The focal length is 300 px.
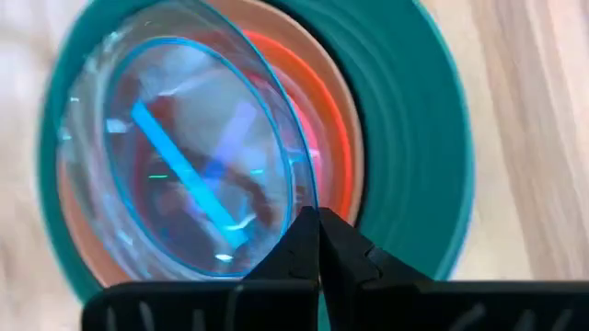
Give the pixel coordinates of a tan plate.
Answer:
(345, 119)

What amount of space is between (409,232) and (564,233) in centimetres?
8.7

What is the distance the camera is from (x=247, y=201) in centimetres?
15.8

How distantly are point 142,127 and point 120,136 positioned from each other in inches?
0.68

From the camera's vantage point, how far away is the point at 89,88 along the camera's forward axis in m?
0.181

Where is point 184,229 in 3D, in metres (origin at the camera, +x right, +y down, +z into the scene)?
(-0.060, 0.035, 0.166)

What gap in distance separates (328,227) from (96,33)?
7.35 inches

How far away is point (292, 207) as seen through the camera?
0.155m

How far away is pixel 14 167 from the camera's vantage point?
25.7cm

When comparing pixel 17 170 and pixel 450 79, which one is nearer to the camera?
pixel 450 79

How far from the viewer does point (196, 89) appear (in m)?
0.164

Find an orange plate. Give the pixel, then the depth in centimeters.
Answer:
(327, 129), 15.8 centimeters

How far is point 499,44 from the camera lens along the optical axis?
16.3 centimetres

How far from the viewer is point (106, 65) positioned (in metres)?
0.176

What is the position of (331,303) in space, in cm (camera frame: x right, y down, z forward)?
(1.1, 3.8, 8.3)

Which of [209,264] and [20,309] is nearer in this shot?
[209,264]

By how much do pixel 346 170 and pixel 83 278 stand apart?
0.608 feet

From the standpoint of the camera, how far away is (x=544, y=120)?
157mm

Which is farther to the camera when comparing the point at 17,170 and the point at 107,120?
the point at 17,170
